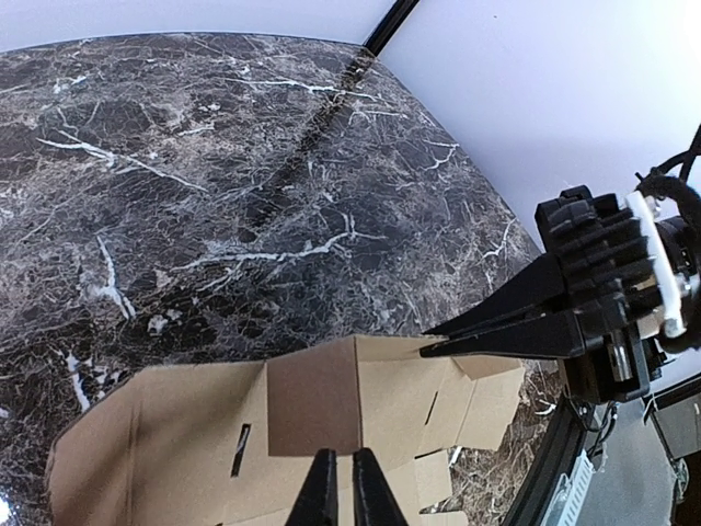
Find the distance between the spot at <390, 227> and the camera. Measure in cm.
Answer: 42.2 cm.
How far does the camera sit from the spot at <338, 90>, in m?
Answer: 0.535 m.
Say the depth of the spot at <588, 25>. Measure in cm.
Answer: 47.5 cm.
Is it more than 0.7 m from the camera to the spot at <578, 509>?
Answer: No.
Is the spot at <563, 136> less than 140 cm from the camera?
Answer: Yes.
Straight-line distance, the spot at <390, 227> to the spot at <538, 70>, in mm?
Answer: 471 mm.
